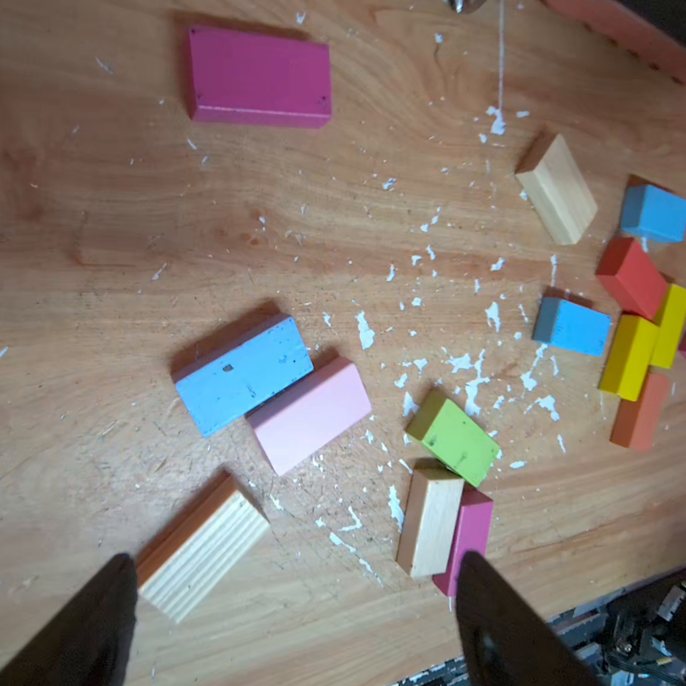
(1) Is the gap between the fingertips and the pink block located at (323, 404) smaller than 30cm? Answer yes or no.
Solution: Yes
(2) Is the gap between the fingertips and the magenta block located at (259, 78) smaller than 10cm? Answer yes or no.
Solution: No
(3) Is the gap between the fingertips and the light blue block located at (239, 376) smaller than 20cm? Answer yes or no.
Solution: Yes
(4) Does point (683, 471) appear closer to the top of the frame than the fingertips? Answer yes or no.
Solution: Yes
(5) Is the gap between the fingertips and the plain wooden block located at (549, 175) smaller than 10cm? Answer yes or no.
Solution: No
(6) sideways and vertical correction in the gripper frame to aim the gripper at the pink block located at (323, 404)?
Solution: 1.4cm to the right / 2.6cm down
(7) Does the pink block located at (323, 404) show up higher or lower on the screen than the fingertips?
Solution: Higher
